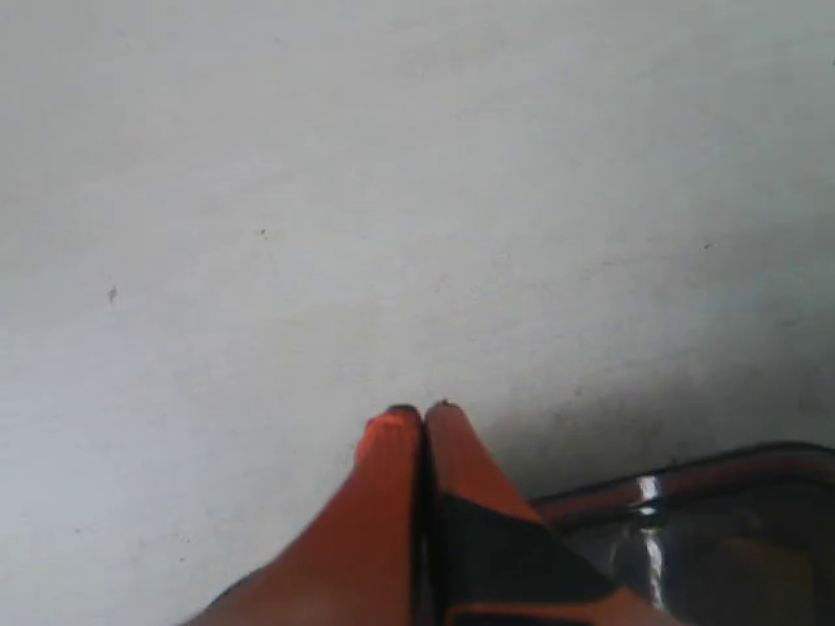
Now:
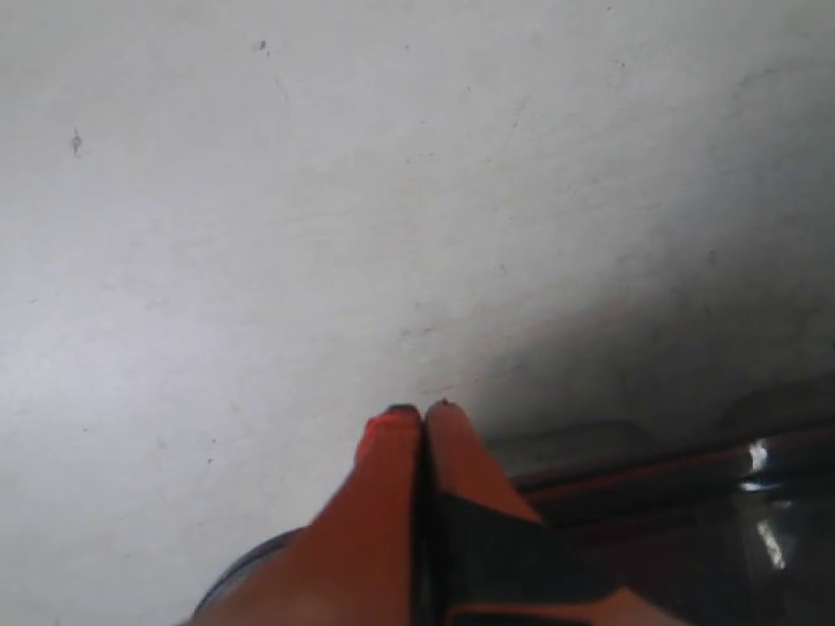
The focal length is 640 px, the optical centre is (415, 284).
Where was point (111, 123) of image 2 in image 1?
[141, 280]
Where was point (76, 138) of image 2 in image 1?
[113, 291]
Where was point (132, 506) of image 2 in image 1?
[107, 602]
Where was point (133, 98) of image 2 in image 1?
[161, 263]
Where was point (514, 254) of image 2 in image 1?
[437, 384]
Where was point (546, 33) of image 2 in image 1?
[457, 232]
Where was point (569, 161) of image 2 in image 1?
[475, 317]
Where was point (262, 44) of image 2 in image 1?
[262, 231]
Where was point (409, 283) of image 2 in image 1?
[357, 405]
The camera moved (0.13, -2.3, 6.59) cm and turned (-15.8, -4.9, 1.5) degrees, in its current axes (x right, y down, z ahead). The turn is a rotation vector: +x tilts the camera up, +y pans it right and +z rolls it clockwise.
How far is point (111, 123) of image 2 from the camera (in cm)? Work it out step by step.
In image 1: (141, 280)
Lens distortion: small
Without the rotation = (141, 280) rotated by (15.8, 4.9, -1.5) degrees = (192, 108)
Disparity in x = 192 - 111 = 81 px
Pixels from centre = 192 - 415 = -223 px
Depth = (focal length * move right - pixels from centre * move ahead) / disparity = (640 * 0.13 - (-223) * 6.59) / 81 = (83.2 - (-1469.57)) / 81 = 1552.77 / 81 = 19.2 cm
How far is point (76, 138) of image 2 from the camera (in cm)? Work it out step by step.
In image 1: (113, 291)
Lens distortion: small
Without the rotation = (113, 291) rotated by (15.8, 4.9, -1.5) degrees = (167, 121)
Disparity in x = 167 - 76 = 91 px
Pixels from centre = 167 - 415 = -248 px
Depth = (focal length * move right - pixels from centre * move ahead) / disparity = (640 * 0.13 - (-248) * 6.59) / 91 = (83.2 - (-1634.32)) / 91 = 1717.52 / 91 = 18.9 cm
